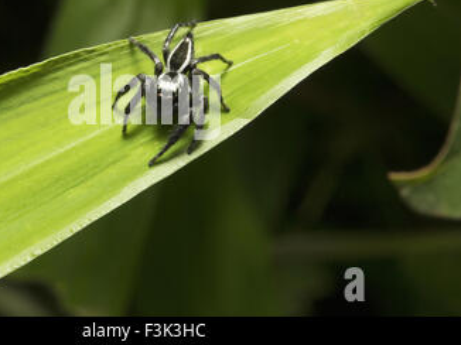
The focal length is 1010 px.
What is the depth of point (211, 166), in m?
0.13
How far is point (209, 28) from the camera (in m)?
0.09
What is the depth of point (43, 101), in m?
0.09
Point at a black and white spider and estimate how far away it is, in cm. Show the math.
Pixel: (174, 86)
Edge pixels: (154, 163), (181, 23)
Size in pixels = √((181 − 154)² + (163 − 23)²) = 143 px
Real size ≈ 1.4 cm
Distance from the camera = focal length × real size / size in pixels = 1010 × 1.4 / 143 = 9.9 cm
